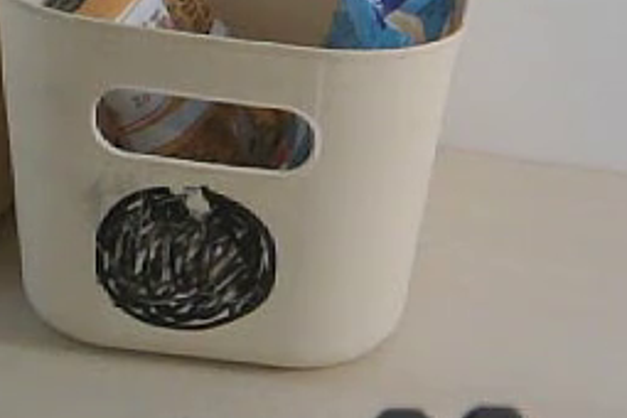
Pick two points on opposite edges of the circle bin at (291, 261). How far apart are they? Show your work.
Actual size ≈ 15.7 cm
Edge pixels: (6, 90), (435, 143)
Size in the image = √((435 − 6)² + (143 − 90)²) = 432 px
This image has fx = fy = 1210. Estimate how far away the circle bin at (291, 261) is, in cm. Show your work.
Distance = focal length × actual size ÷ size in the image = 1210 × 15.7 ÷ 432 = 44.0 cm
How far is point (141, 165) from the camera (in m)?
0.44
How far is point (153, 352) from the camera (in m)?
0.49
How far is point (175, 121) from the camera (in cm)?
48.9
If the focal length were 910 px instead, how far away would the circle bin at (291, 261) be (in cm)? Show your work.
Distance = focal length × actual size ÷ size in the image = 910 × 15.7 ÷ 432 = 33.1 cm
